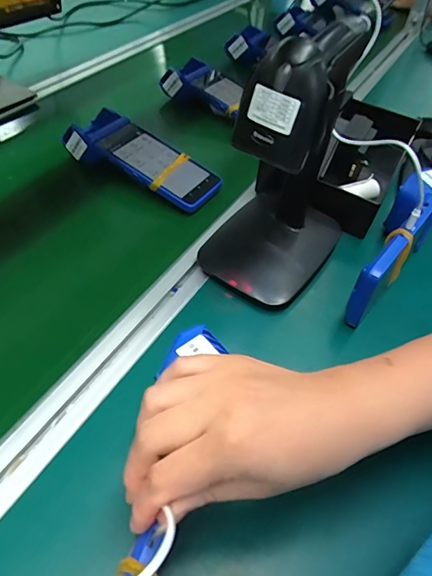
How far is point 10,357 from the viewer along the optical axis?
2.885 ft

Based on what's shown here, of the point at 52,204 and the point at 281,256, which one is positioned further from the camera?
the point at 52,204

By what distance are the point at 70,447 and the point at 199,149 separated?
23.12 inches

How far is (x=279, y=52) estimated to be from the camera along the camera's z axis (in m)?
0.312

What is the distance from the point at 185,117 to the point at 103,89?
0.188 metres

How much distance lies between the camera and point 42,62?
33.12 inches

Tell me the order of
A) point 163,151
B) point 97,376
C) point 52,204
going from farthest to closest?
point 52,204 > point 163,151 > point 97,376

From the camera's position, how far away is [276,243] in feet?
1.612

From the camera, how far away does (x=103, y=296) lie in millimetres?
905

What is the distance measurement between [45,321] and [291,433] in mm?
780

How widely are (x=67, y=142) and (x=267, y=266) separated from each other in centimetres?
33.3

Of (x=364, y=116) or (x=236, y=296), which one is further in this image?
(x=364, y=116)

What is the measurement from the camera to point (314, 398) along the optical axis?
0.242 m

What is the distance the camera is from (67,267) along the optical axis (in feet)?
2.862

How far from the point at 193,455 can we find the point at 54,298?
747 millimetres

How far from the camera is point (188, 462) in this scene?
0.212 m

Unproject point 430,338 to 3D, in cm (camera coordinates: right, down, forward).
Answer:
(16.6, 3.9, 33.1)

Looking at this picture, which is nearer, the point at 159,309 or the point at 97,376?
the point at 97,376

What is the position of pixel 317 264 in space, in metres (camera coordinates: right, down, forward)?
(0.117, -0.027, 0.494)

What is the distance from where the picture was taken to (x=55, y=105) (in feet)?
2.839

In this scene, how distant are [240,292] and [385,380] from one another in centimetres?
20.6

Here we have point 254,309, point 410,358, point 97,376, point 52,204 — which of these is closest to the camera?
point 410,358

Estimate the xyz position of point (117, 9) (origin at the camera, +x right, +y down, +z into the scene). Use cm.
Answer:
(-24.1, -68.4, 105.2)
